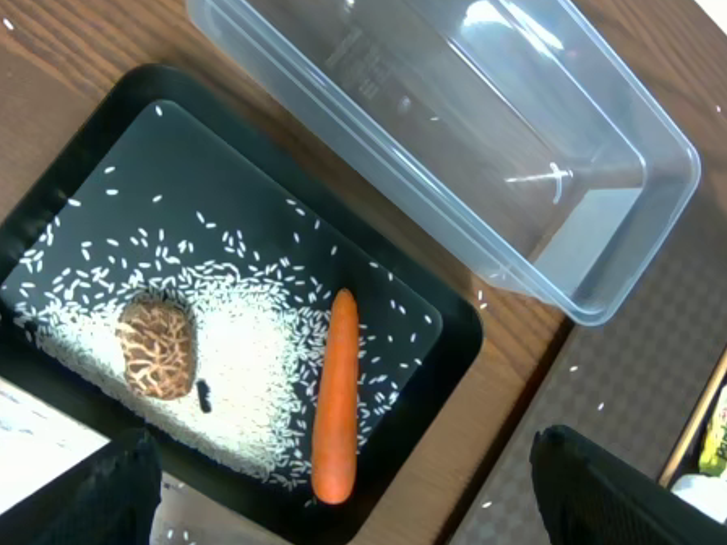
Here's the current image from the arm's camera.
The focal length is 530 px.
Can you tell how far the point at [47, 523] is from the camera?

6.2cm

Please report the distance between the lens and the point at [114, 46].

30.6cm

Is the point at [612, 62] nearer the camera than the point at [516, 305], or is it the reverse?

The point at [612, 62]

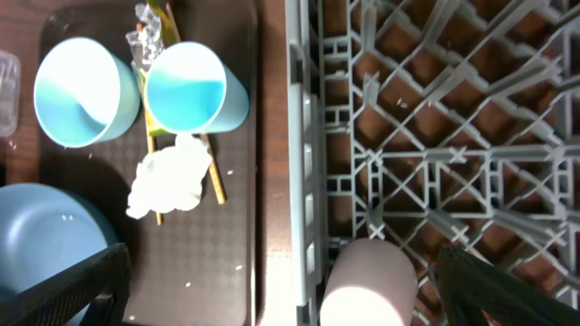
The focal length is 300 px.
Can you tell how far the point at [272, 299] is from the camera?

31.6cm

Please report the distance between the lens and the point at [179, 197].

31.6cm

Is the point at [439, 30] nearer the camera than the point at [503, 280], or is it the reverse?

The point at [503, 280]

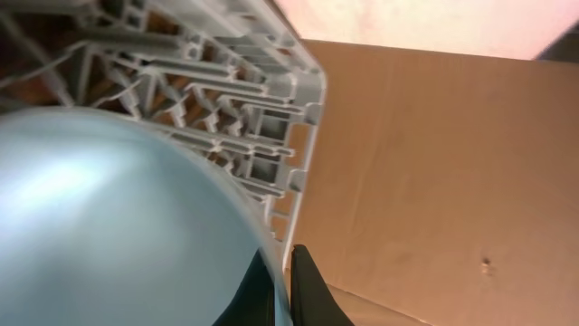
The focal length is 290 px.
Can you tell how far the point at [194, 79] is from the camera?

28.3cm

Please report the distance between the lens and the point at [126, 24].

20.7cm

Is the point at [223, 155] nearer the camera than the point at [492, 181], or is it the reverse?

The point at [223, 155]

